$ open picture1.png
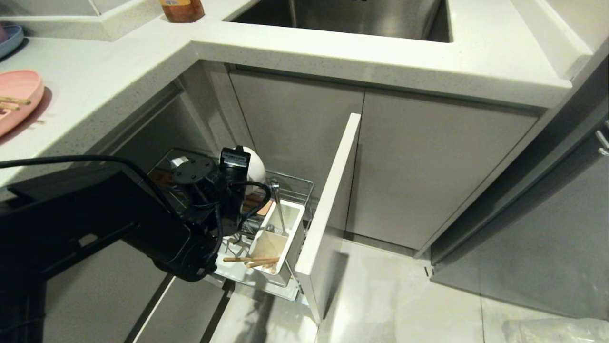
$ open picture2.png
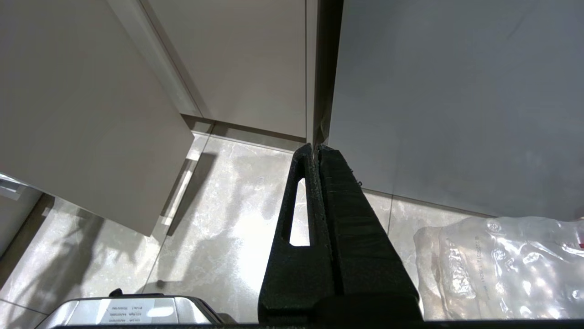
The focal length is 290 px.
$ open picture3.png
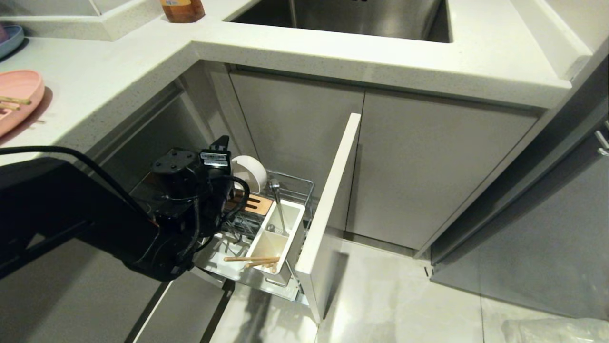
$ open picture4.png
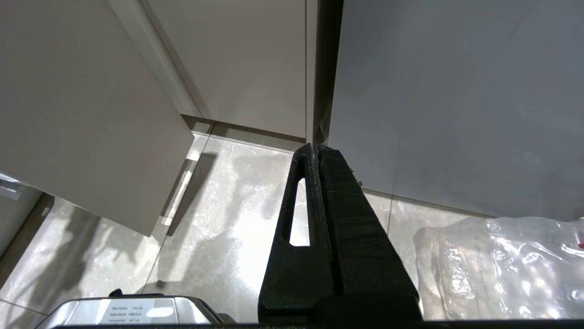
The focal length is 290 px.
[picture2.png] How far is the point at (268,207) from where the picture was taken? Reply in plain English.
The point at (268,207) is at a depth of 849 mm.
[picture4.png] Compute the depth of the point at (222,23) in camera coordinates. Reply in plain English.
The camera's distance to the point at (222,23) comes out to 530 mm.
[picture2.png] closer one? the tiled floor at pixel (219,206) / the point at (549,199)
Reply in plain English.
Of the tiled floor at pixel (219,206) and the point at (549,199), nearest the camera position is the point at (549,199).
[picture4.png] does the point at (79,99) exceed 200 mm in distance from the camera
Yes.
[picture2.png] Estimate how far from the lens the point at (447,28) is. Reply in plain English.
Along the camera's viewing axis, the point at (447,28) is 339 mm out.
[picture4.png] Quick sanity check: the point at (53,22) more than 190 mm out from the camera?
Yes.
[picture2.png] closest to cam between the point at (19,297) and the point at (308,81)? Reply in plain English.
Between the point at (19,297) and the point at (308,81), the lens is nearest to the point at (308,81).
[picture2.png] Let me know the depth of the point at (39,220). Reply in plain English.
Looking through the camera, the point at (39,220) is about 839 mm away.
